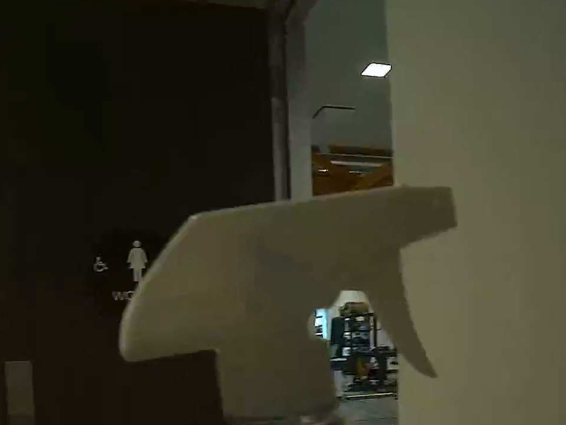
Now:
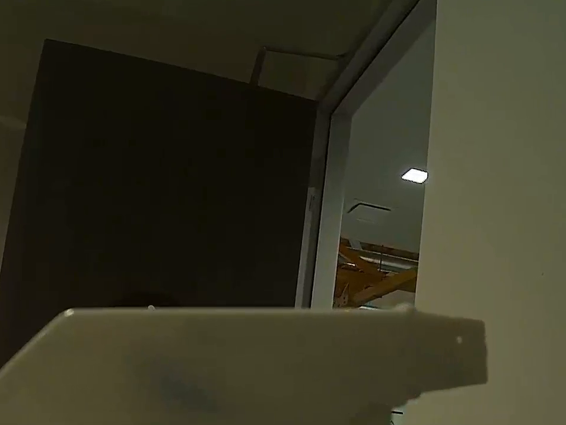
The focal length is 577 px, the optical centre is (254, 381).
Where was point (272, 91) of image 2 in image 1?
[221, 6]
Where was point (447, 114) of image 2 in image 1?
[400, 8]
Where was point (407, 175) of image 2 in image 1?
[368, 71]
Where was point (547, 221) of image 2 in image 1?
[501, 94]
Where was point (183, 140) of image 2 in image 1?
[140, 70]
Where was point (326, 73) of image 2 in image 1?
out of view
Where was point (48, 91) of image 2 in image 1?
out of view
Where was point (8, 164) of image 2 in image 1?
out of view
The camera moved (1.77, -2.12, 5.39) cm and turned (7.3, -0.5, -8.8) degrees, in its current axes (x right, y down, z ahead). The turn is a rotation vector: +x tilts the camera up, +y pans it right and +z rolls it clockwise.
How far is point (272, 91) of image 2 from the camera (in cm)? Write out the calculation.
Same point in image 1: (221, 6)
Lens distortion: too large to triangulate
Estimated depth ≈ 187.4 cm
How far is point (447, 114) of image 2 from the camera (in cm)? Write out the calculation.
Same point in image 1: (400, 8)
Lens distortion: too large to triangulate
Estimated depth ≈ 48.5 cm
